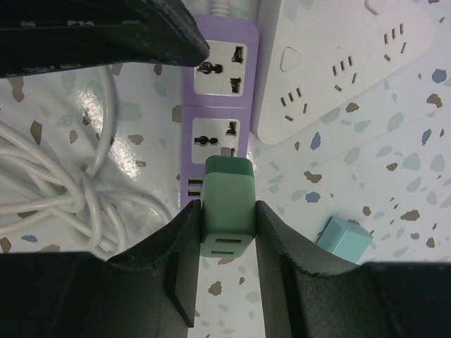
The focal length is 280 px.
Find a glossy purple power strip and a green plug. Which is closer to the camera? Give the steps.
Glossy purple power strip: at (216, 28), depth ≈ 17.1 cm
Green plug: at (227, 196), depth ≈ 13.6 cm
Compare the depths: 13.6 < 17.1
Closer: green plug
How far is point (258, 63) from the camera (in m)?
0.186
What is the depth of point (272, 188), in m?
0.259
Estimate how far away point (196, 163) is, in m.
0.203
